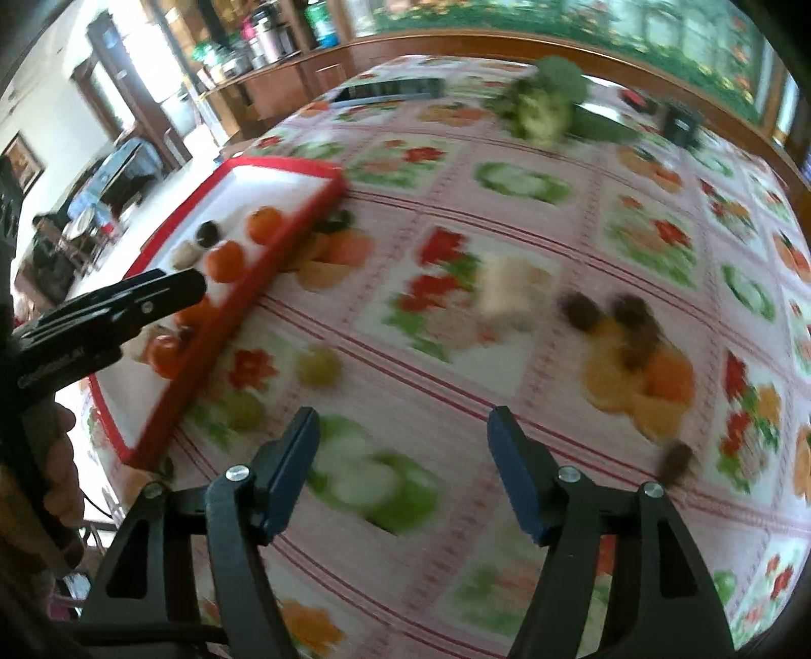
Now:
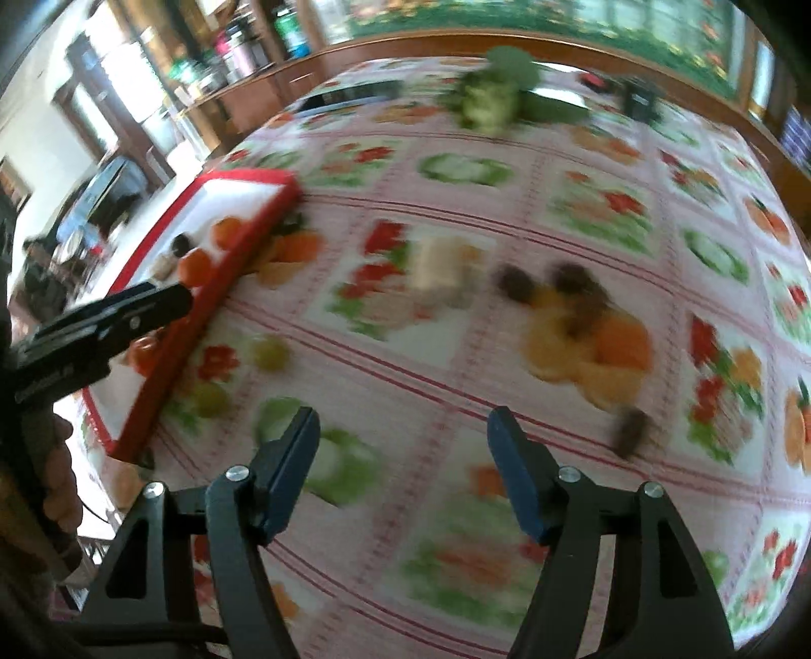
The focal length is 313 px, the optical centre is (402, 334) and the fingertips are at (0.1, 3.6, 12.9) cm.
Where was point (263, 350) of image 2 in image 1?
[309, 361]
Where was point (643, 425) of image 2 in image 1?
[685, 457]
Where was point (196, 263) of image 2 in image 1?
[227, 256]
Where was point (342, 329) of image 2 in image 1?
[399, 345]
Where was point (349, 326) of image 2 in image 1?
[408, 342]
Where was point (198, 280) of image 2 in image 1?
[229, 275]
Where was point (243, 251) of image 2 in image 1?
[283, 246]
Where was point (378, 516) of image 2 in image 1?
[436, 543]
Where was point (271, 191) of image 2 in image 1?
[314, 183]
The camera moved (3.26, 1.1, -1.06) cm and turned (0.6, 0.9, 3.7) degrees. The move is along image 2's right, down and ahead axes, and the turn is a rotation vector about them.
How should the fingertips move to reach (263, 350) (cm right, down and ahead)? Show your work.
Match in image 1: (309, 361)
Lens distortion: too large to triangulate
Estimated depth: about 17.5 cm
Right of the camera: about -8.4 cm
Down from the camera: about 0.9 cm
From the fingertips = (right, down, depth) - fingertips = (-8.4, 0.9, 17.5) - (0.1, 3.6, 12.9) = (-8.5, -2.7, 4.6) cm
Is that point where the fingertips would close? no
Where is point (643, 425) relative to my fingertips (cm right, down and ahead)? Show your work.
Match in image 1: (685, 457)
Lens distortion: too large to triangulate
Estimated depth: about 12.5 cm
Right of the camera: about 12.9 cm
Down from the camera: about 4.9 cm
From the fingertips = (right, down, depth) - fingertips = (12.9, 4.9, 12.5) - (0.1, 3.6, 12.9) = (12.8, 1.3, -0.4) cm
Is that point where the fingertips would close? no
